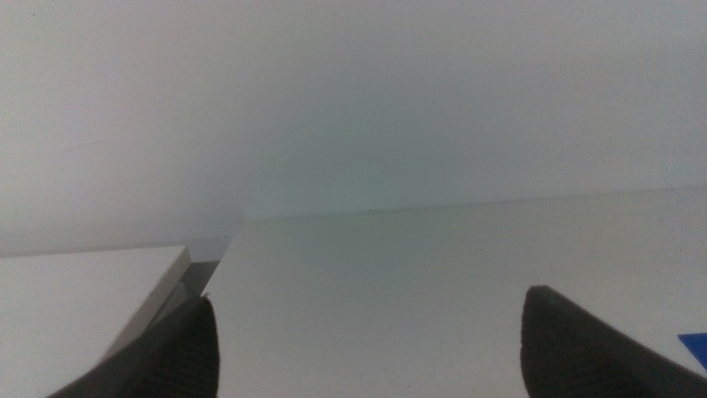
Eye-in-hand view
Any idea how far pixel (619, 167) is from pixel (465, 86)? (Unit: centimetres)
22.0 cm.
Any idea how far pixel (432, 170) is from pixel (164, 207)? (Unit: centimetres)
36.0 cm.
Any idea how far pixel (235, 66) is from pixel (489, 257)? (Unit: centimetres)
36.3 cm.
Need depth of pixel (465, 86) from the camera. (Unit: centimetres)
59.1 cm.
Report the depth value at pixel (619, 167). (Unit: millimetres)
623 mm.
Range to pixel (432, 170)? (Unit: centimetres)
63.5 cm.
